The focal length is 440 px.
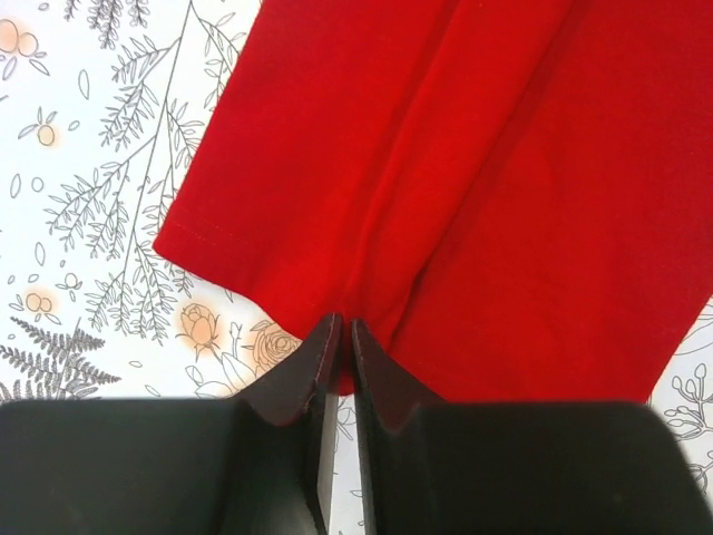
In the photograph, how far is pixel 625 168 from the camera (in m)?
0.158

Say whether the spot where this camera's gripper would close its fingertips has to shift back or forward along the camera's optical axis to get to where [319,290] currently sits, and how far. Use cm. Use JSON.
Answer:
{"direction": "forward", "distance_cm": 2.6}

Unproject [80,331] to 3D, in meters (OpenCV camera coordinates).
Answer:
(-0.127, 0.029, 0.206)

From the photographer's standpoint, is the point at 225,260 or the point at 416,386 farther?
the point at 225,260

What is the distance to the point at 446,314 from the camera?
0.172 m

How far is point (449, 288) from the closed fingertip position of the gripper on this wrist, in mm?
48

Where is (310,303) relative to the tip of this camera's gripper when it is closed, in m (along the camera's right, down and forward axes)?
(-0.014, -0.005, 0.028)

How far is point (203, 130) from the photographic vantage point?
0.591ft

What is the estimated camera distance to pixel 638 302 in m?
0.163

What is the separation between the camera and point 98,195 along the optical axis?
0.192 meters

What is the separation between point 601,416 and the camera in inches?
1.28

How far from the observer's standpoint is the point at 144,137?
184mm

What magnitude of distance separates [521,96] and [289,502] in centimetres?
15.5

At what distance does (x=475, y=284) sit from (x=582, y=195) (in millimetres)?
51

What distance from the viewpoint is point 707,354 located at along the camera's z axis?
0.171m

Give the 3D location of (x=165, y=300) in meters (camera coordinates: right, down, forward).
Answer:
(-0.083, 0.013, 0.197)

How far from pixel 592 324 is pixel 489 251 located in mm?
48

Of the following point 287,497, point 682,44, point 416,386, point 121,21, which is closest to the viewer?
point 287,497

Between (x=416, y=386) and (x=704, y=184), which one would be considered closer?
(x=416, y=386)

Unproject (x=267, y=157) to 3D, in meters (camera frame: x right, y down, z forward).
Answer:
(-0.032, -0.045, 0.173)

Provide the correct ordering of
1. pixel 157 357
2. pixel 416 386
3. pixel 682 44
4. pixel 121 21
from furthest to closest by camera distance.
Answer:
pixel 157 357 → pixel 121 21 → pixel 682 44 → pixel 416 386

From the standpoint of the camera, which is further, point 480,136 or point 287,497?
point 480,136

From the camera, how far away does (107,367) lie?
0.208 m

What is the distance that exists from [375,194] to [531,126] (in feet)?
0.205

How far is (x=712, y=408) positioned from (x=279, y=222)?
191 mm

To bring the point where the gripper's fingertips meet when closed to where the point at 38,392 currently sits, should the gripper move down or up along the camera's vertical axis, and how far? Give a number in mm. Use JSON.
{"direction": "down", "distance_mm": 43}

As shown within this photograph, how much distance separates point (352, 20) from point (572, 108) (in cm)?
8.6
